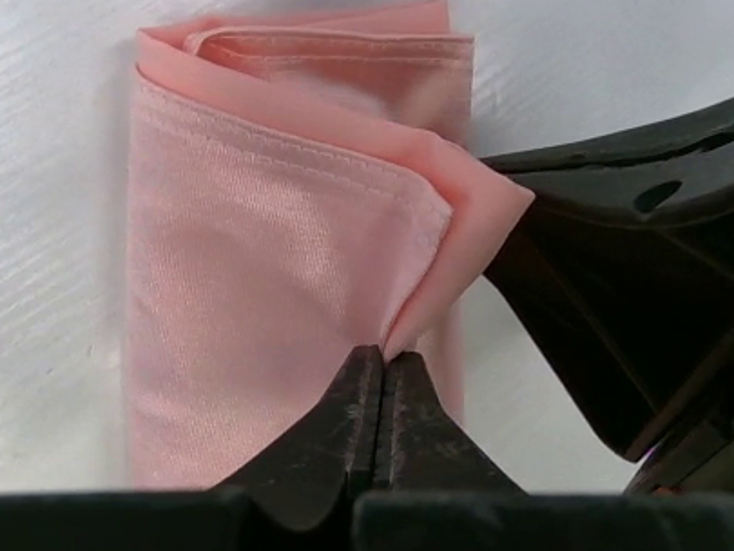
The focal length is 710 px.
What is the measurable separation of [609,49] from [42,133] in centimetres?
15.2

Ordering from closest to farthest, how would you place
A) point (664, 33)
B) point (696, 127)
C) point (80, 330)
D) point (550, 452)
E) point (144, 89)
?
point (696, 127)
point (144, 89)
point (80, 330)
point (664, 33)
point (550, 452)

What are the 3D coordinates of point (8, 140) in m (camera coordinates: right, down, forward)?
(-0.076, -0.029, 0.155)

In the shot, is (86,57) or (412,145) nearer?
(412,145)

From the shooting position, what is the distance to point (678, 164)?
11.5 centimetres

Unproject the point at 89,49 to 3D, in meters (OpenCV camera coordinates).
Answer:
(-0.059, -0.048, 0.155)

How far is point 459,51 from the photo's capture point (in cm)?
18.0

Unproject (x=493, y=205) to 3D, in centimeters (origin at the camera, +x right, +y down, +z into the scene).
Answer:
(2.4, -1.3, 13.3)

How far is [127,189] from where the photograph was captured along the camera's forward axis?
0.547 feet

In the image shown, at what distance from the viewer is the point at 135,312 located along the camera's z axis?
164mm

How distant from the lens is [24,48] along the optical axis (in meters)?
0.151

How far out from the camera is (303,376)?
156mm

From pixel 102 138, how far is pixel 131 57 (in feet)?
0.063

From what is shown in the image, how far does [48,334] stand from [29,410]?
2.0 centimetres

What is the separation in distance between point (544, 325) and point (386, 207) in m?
0.048

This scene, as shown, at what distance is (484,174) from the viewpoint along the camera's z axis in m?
0.133

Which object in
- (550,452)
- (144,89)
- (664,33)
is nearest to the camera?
(144,89)

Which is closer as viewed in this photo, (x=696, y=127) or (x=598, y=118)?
(x=696, y=127)

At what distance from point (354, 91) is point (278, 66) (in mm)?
19

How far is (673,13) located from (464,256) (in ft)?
0.417

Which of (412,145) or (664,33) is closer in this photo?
(412,145)

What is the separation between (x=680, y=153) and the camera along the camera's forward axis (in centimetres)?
12.0

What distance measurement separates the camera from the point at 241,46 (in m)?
0.160
